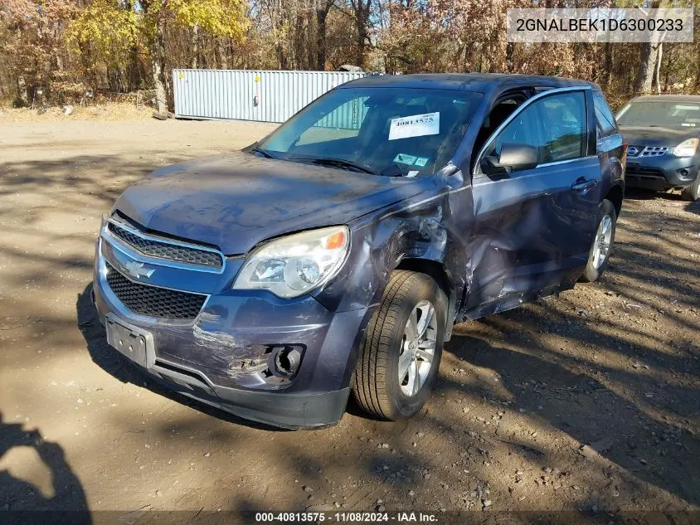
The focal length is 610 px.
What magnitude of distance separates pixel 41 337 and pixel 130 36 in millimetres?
28533

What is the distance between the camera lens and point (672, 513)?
107 inches

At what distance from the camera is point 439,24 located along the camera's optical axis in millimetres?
22216

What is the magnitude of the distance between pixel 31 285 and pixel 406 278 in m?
3.50

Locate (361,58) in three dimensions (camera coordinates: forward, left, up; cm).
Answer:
(3331, -62, 1123)

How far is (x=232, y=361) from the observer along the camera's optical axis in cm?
262

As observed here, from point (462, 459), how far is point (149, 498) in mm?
1495

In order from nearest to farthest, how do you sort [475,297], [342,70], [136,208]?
1. [136,208]
2. [475,297]
3. [342,70]

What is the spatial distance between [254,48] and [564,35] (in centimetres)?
2262

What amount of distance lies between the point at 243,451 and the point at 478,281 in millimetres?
1712

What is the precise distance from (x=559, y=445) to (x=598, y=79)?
74.4ft

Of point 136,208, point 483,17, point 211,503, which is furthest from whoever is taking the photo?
point 483,17

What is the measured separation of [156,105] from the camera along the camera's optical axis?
30148 millimetres

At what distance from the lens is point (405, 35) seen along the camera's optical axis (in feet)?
88.6

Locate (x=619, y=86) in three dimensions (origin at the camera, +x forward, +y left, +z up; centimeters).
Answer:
(2340, -1044, 680)

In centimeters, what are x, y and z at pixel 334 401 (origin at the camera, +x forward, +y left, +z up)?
(275, 7, -63)

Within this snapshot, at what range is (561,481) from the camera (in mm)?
2896

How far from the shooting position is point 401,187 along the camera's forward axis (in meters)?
3.23

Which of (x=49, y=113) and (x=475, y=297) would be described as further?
(x=49, y=113)

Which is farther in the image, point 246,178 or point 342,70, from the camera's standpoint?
point 342,70

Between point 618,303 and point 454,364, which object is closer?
point 454,364

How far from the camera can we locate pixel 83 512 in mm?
2579

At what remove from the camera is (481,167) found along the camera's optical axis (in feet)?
12.1
